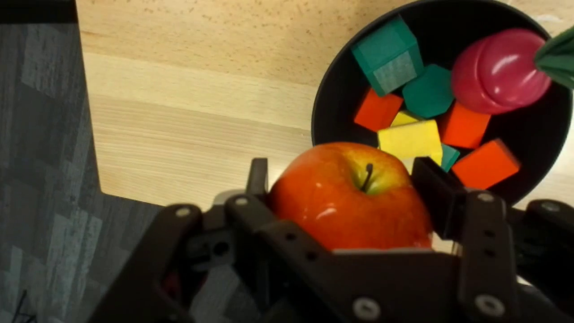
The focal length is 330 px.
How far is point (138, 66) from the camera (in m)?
0.328
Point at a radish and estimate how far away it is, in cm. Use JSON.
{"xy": [497, 72], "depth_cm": 20.0}
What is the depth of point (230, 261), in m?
0.117
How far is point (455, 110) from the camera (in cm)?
24.7
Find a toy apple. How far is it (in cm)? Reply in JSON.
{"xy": [350, 201], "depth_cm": 13.2}
